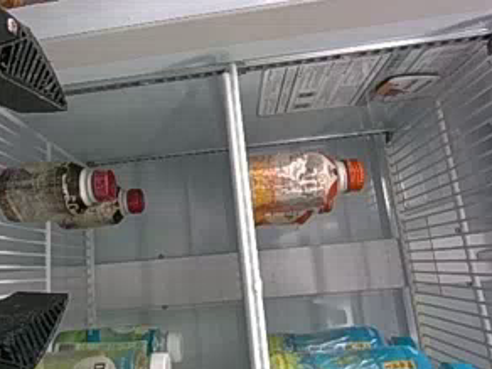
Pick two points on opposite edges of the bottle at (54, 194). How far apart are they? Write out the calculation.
Real size ~ 6.3 cm
Opposite edges: (54, 164), (54, 219)
Apparent size = 219 - 164 = 55 px
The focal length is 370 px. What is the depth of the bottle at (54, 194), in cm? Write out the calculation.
Distance = focal length * real size / apparent size = 370 * 6.3 / 55 = 42.4 cm
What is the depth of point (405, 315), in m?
0.63
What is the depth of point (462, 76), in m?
0.45
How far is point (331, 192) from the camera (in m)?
0.40
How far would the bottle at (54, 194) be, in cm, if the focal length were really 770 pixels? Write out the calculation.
Distance = focal length * real size / apparent size = 770 * 6.3 / 55 = 88.2 cm
